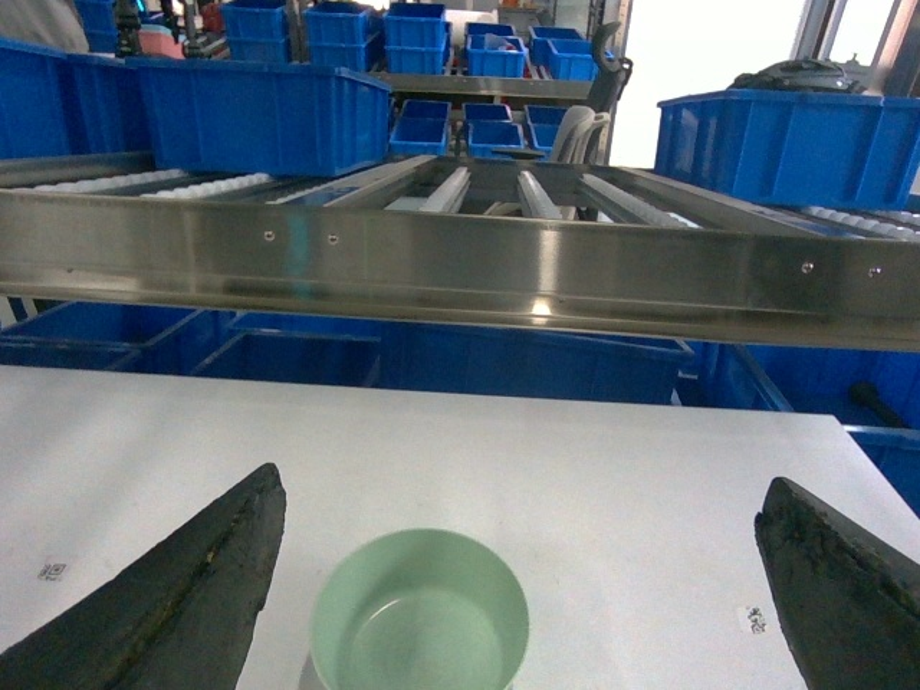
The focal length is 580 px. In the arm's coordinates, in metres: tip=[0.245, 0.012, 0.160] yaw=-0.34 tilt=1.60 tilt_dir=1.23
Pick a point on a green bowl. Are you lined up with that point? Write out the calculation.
Green bowl: at (421, 614)
Where the gripper would land, going straight down: below the picture
Error right in the picture ~ -0.036 m
Error up in the picture ~ 0.168 m
Picture right, in the arm's axes = (cos(yaw), sin(yaw)) = (cos(-0.34), sin(-0.34)) = (0.943, -0.333)
Picture up, in the arm's axes = (-sin(yaw), cos(yaw)) = (0.333, 0.943)
Move = error right * picture right + error up * picture up = -0.036 * (0.943, -0.333) + 0.168 * (0.333, 0.943) = (0.022, 0.170) m
Goal = tip + move = (0.245, 0.012) + (0.022, 0.170) = (0.267, 0.182) m
Distance to move = sqrt(0.022**2 + 0.170**2) = 0.171 m
Lined up (within 0.02 m)? 0.171 >= 0.02, so no
